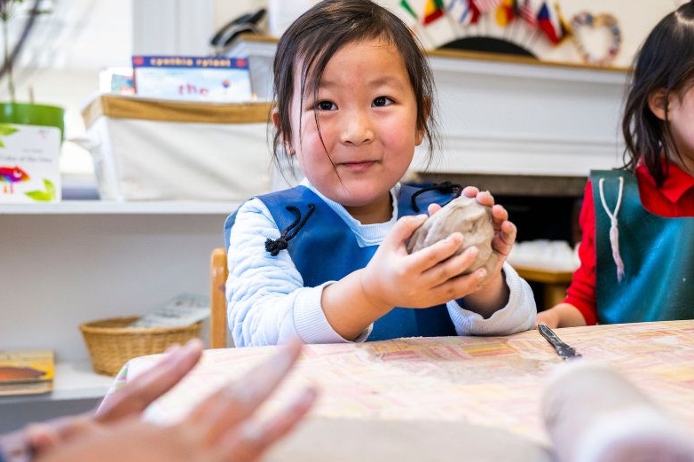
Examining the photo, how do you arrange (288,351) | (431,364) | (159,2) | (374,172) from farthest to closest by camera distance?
1. (159,2)
2. (374,172)
3. (431,364)
4. (288,351)

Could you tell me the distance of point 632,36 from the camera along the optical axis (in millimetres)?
2757

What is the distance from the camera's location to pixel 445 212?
724 mm

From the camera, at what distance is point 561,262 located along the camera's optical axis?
2.40 metres

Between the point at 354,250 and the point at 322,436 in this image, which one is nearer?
the point at 322,436

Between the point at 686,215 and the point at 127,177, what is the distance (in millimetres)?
1210

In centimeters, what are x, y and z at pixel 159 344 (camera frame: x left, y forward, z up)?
(45, 187, -27)

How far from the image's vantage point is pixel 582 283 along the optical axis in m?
1.36

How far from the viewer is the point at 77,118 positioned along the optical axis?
639cm

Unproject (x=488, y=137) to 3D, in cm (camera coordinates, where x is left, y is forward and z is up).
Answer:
(-46, 253, 31)

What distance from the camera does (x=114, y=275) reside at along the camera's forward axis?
215 cm

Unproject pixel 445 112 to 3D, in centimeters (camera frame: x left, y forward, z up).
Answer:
(-32, 249, 38)

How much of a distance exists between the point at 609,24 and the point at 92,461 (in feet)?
8.95

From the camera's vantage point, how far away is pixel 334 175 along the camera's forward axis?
1.05 meters

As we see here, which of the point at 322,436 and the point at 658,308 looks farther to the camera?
the point at 658,308

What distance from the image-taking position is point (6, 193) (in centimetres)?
180

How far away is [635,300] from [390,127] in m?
0.58

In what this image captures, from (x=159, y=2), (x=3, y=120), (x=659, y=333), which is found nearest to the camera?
(x=659, y=333)

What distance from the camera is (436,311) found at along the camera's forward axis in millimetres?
1066

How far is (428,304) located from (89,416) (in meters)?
0.35

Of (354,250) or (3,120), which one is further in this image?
(3,120)

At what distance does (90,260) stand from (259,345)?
1363 millimetres

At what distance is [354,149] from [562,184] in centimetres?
172
